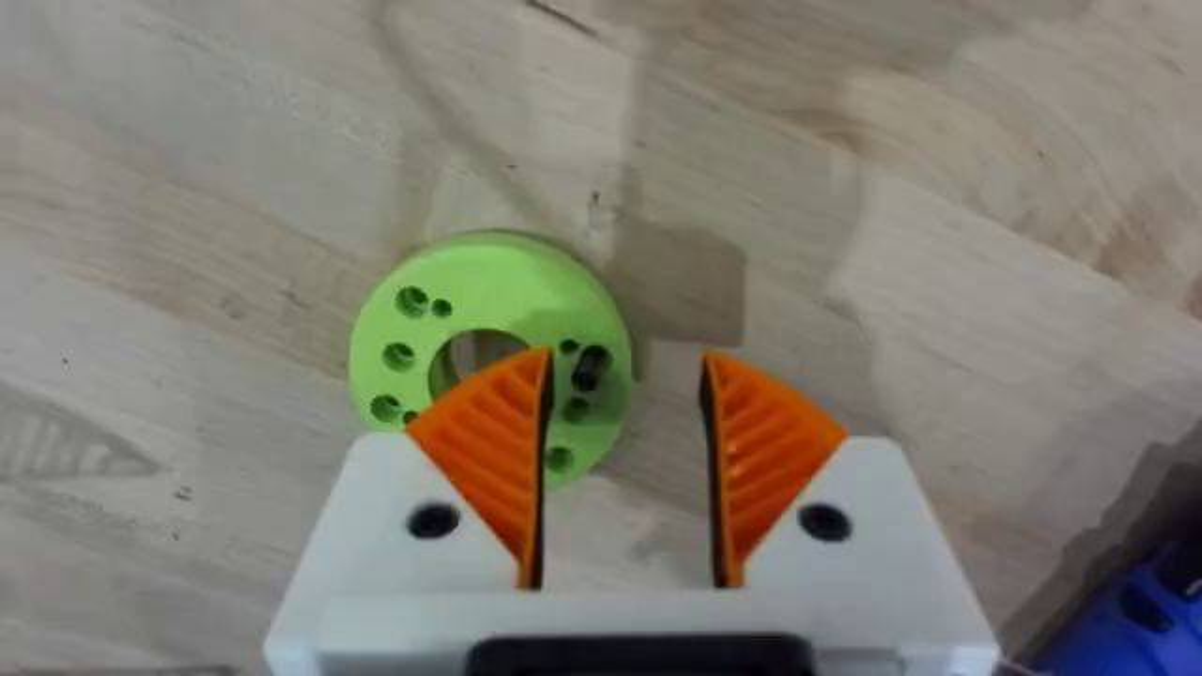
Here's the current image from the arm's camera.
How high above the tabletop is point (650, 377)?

It's 0.0 in up.

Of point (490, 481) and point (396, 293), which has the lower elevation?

Point (396, 293) is lower.

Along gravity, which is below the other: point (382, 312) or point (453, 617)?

It's point (382, 312).

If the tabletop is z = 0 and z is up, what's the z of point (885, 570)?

It's 5.3 in up.

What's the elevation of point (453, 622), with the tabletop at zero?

Its height is 5.6 in.

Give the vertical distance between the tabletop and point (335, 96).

Its height is 0.0 in.

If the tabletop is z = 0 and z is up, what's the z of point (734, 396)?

It's 3.3 in up.

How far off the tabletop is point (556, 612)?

It's 5.6 in up.

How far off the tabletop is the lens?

It's 8.2 in up.

